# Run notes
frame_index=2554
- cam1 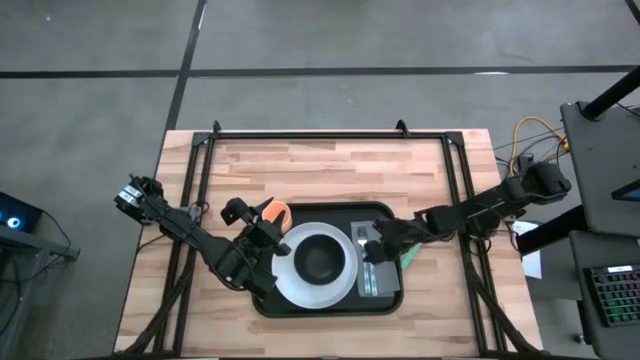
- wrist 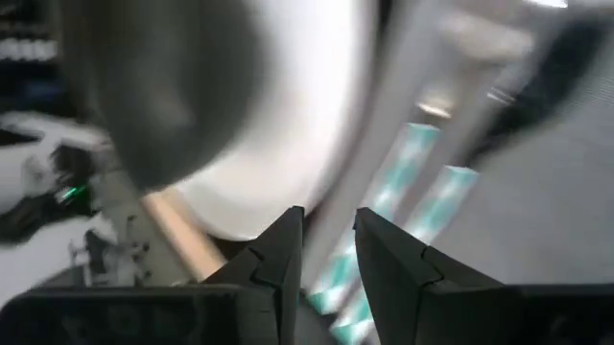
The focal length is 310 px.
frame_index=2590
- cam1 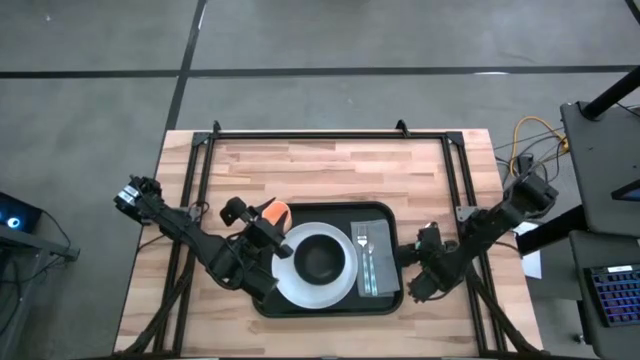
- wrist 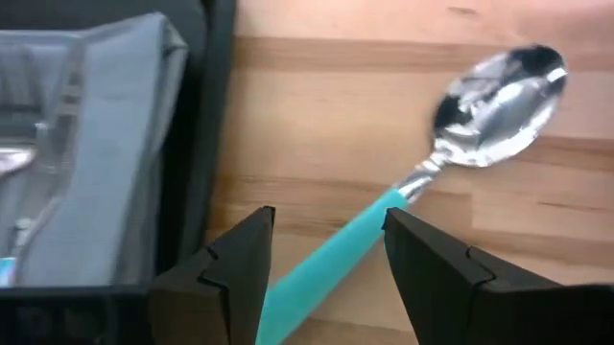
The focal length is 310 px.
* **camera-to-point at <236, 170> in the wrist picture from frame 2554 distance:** 238 millimetres
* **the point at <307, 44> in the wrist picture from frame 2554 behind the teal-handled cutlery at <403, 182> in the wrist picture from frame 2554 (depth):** 33 millimetres
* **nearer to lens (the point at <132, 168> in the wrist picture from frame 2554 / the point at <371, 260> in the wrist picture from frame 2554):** the point at <371, 260> in the wrist picture from frame 2554
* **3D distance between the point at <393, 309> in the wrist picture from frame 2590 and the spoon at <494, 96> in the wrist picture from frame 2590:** 96 millimetres
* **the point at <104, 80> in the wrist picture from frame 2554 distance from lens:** 200 millimetres
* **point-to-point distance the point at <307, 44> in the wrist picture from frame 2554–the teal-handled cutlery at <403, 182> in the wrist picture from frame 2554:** 89 millimetres
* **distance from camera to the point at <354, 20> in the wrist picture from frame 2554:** 135 millimetres
